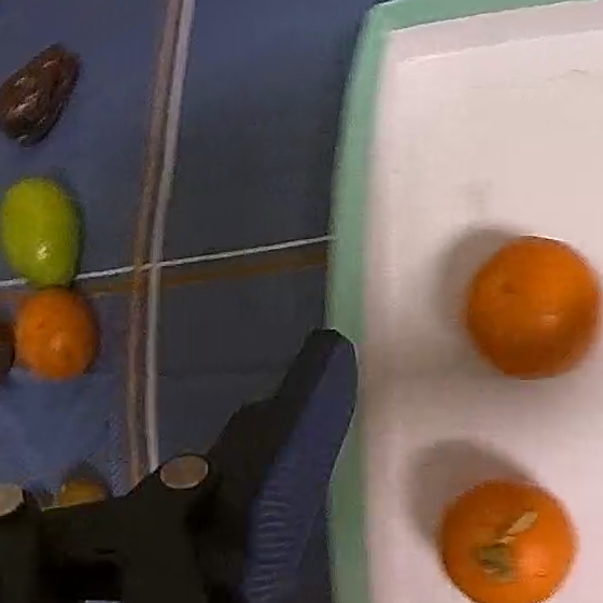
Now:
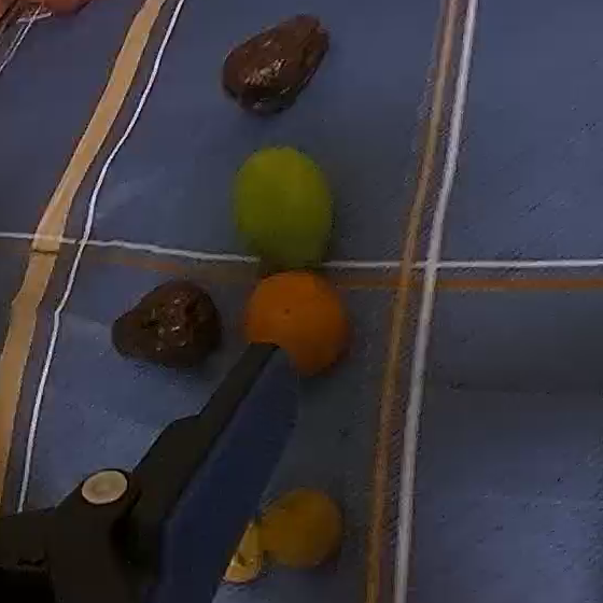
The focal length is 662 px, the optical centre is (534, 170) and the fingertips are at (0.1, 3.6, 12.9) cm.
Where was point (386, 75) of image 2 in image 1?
[122, 92]
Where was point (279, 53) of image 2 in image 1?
[32, 87]
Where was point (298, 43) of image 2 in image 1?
[48, 75]
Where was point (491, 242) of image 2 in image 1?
[201, 238]
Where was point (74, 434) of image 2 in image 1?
out of view
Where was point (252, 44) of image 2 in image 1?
[9, 83]
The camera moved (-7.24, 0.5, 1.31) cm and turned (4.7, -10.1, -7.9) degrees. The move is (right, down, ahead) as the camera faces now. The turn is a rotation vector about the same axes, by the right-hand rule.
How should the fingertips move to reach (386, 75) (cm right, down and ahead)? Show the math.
Match in image 1: (122, 92)
Lens distortion: too large to triangulate
Depth by eye ≈ 27.9 cm
Right of the camera ≈ -6.4 cm
Down from the camera ≈ -4.1 cm
From the fingertips = (right, down, depth) - fingertips = (-6.4, -4.1, 27.9) - (0.1, 3.6, 12.9) = (-6.5, -7.7, 15.0) cm
Is that point where the fingertips would close? no
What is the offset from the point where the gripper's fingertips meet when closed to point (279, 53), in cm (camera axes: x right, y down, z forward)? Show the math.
Match in image 1: (32, 87)
Lens distortion: too large to triangulate
Depth by eye ≈ 27.5 cm
Right of the camera ≈ -11.3 cm
Down from the camera ≈ -5.2 cm
From the fingertips = (right, down, depth) - fingertips = (-11.3, -5.2, 27.5) - (0.1, 3.6, 12.9) = (-11.4, -8.8, 14.6) cm
Is that point where the fingertips would close? no
